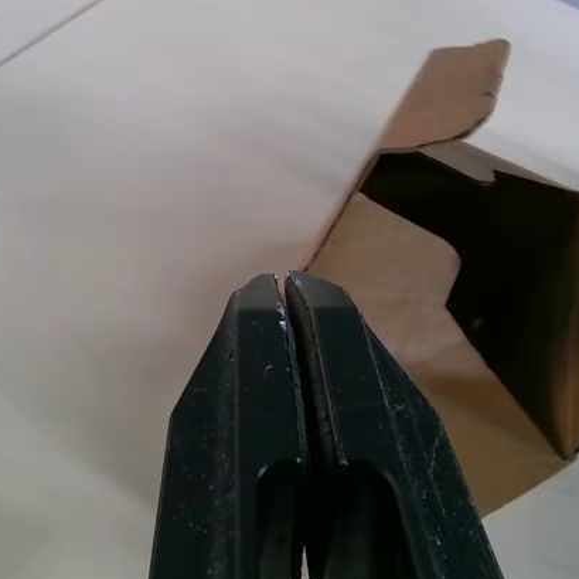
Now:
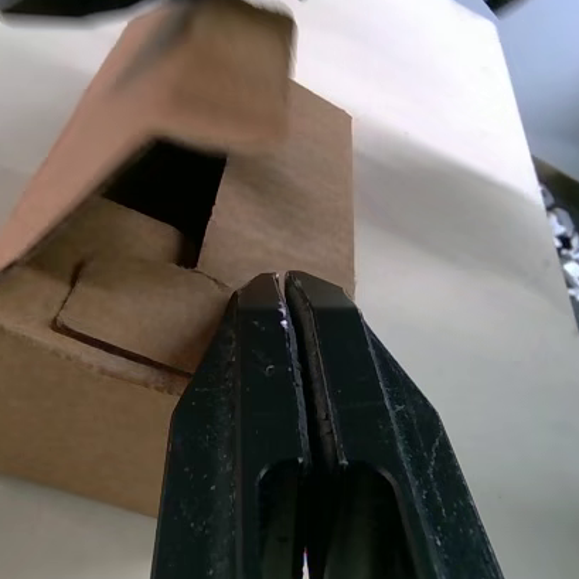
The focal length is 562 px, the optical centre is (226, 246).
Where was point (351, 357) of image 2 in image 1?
on the gripper
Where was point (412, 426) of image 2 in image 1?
on the gripper
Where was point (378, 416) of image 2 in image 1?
on the gripper
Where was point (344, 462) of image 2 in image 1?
on the gripper
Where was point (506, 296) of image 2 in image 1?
out of view
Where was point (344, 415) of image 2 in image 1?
on the gripper
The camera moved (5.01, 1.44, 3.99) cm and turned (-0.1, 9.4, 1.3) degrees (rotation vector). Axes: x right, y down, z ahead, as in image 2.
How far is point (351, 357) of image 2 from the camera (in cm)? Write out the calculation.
Match in image 1: it moves with the camera, so can't triangulate
Depth ≈ 6.8 cm
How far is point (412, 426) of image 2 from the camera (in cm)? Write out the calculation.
Match in image 1: it moves with the camera, so can't triangulate
Depth ≈ 6.2 cm
